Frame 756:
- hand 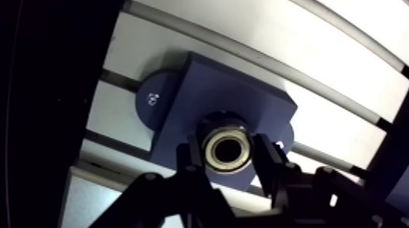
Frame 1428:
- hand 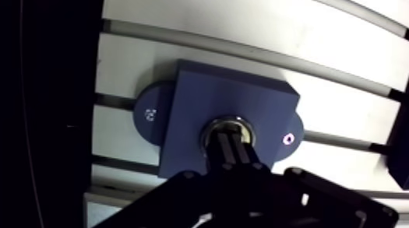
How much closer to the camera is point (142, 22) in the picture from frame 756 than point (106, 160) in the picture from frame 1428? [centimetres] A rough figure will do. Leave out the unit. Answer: 4
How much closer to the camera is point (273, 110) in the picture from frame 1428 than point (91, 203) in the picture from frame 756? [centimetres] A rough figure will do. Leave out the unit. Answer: 5
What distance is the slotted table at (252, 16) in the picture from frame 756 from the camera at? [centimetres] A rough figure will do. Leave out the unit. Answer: 18
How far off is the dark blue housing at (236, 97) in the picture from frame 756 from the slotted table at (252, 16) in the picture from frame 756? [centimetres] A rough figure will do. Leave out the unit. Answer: 5
